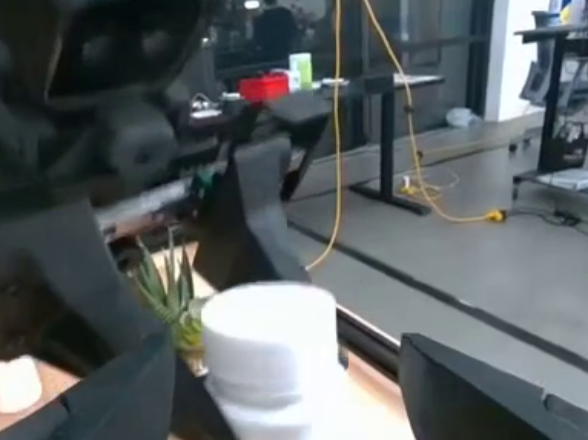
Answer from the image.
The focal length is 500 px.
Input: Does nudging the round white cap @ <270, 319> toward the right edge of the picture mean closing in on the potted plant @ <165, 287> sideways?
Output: no
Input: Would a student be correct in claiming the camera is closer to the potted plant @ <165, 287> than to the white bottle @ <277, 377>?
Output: no
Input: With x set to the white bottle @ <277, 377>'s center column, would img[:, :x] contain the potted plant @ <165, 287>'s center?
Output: yes
